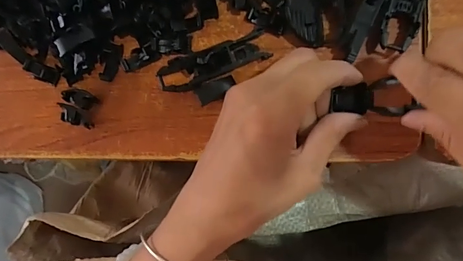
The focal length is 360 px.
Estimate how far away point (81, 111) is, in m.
0.245
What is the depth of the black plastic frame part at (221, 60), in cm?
23.1
